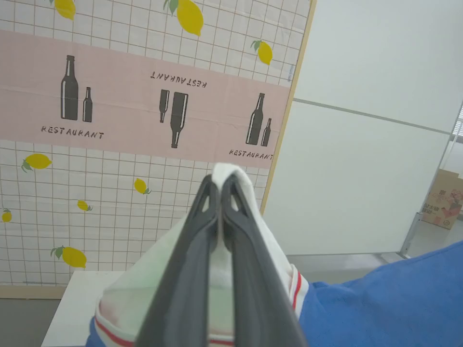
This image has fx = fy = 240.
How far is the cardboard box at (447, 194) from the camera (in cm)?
227.1
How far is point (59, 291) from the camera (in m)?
0.871
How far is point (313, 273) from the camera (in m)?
1.308
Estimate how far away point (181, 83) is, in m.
0.735
